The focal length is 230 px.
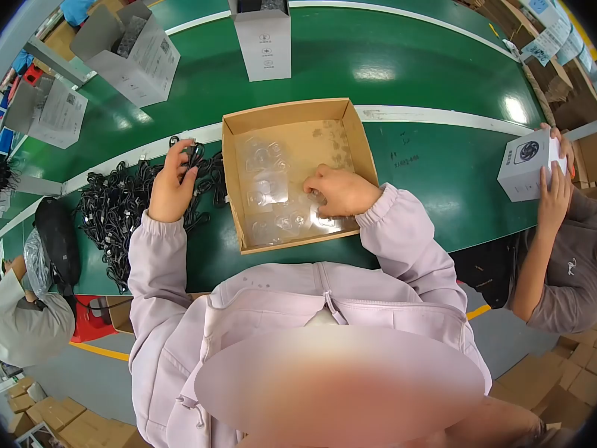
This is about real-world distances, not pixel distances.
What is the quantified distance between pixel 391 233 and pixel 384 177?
17.1 cm

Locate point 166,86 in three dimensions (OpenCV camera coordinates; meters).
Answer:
(-0.318, -0.336, 0.413)

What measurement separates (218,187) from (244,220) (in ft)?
0.267

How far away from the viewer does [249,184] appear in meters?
0.409

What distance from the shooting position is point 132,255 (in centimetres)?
28.3

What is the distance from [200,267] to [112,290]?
0.260 metres

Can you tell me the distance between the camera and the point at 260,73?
40.3 cm

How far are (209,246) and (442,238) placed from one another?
18.93 inches

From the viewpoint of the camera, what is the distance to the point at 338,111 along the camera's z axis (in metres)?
0.421

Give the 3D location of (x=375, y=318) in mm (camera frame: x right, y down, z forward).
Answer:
(70, 85, 188)

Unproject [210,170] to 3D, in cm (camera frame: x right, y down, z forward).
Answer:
(-16.7, -10.2, 40.5)

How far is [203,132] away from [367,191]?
342 millimetres

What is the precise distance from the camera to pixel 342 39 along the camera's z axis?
448 mm

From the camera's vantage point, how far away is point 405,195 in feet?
1.040

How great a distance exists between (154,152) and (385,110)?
0.516 meters

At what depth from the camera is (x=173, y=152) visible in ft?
0.898

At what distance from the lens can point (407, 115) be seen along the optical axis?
0.433 m

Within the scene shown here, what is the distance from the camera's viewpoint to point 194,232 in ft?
1.354
